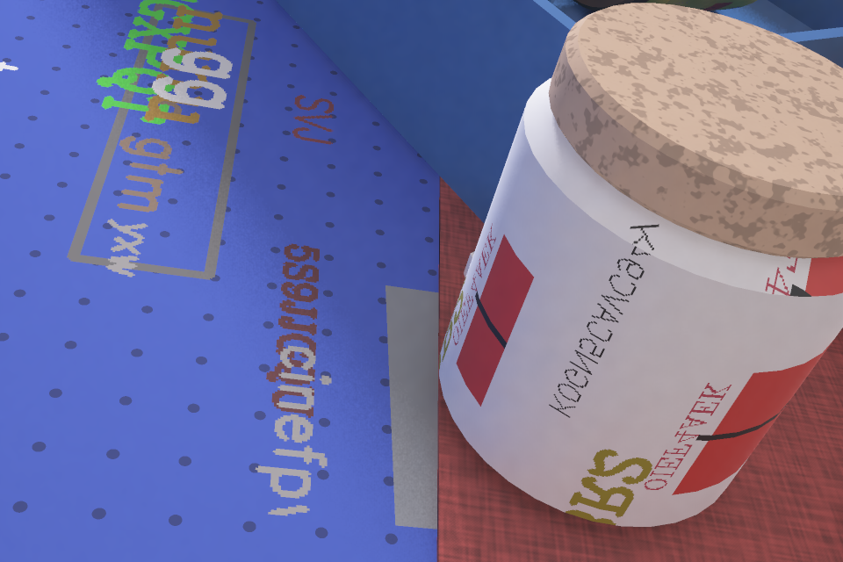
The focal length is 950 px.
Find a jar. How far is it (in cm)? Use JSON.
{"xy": [652, 264], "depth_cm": 18.0}
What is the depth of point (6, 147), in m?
0.291
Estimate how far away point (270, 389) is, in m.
0.243
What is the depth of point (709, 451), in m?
0.211
